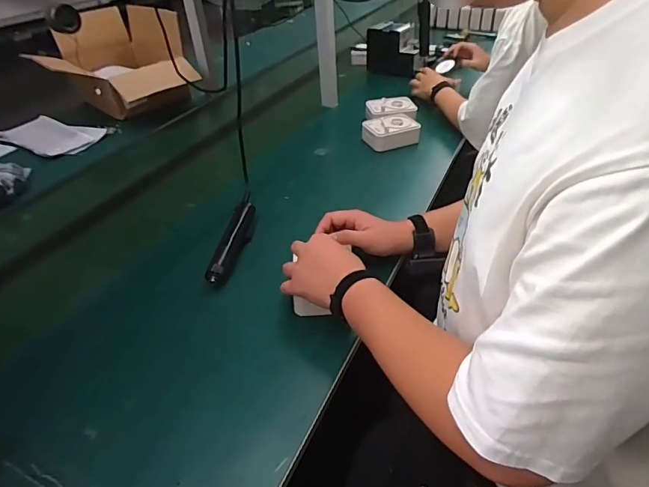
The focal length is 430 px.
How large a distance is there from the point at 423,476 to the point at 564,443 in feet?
1.374

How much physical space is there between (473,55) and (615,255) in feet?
4.059

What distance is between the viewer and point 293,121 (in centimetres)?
119.8

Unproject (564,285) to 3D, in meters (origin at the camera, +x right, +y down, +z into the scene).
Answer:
(0.151, 0.027, 0.269)

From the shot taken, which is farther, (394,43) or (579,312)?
(394,43)

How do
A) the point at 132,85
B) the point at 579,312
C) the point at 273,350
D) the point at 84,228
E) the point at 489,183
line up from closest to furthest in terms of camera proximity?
the point at 579,312 < the point at 489,183 < the point at 273,350 < the point at 84,228 < the point at 132,85

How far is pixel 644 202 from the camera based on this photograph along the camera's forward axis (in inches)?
9.12

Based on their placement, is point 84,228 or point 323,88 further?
point 323,88

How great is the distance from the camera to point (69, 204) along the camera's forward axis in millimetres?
1147

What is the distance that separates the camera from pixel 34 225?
1032 millimetres

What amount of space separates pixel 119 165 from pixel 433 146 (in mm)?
899

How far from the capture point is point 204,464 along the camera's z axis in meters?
0.534

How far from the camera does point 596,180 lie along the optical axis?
0.250m

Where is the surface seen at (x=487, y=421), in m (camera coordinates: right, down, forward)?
(0.124, 0.135, 0.325)

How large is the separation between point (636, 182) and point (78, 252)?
935mm

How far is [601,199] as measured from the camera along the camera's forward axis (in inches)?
9.84

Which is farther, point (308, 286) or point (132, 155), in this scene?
point (132, 155)

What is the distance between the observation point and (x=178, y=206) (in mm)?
877

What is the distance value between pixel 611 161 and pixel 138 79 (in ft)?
4.247

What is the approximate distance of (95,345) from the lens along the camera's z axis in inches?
28.60

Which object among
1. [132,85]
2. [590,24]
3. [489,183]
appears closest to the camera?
[590,24]

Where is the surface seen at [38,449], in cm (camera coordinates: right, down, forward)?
(-42.7, 30.7, 64.9)

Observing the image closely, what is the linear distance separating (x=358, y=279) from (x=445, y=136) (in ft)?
2.351
